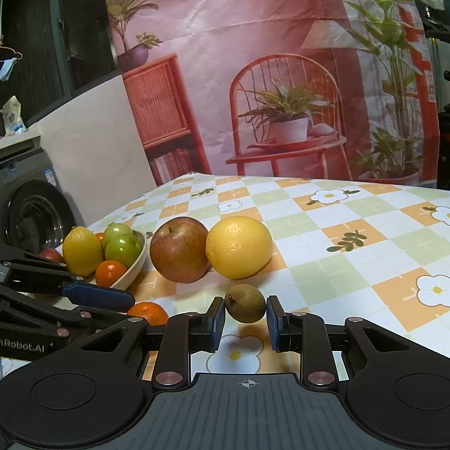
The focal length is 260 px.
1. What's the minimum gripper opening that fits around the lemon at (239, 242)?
0.058 m.
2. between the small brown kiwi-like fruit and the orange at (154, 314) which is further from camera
The orange.
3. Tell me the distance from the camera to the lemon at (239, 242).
0.212 m.
